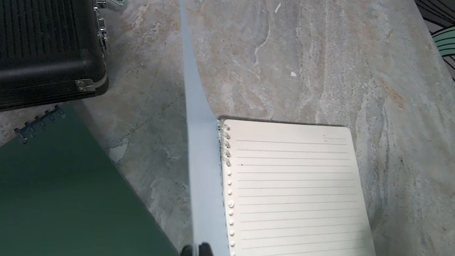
**If the robot turned its wrist camera as little as possible so that the beige notebook near column 301, row 243 just slipped out of view, would it turn left or right?
(A) left
(B) right**
(A) left

**For a vector drawn from the beige notebook near column 301, row 243 to the dark green notebook near column 34, row 239 in image coordinates, does its horizontal component point left or right?
(A) left
(B) right**
(A) left

**As seen from the camera, a string stretched from the dark green notebook near column 34, row 239 to the gripper would run in which direction, right or left?
(A) right
(B) left**
(A) right

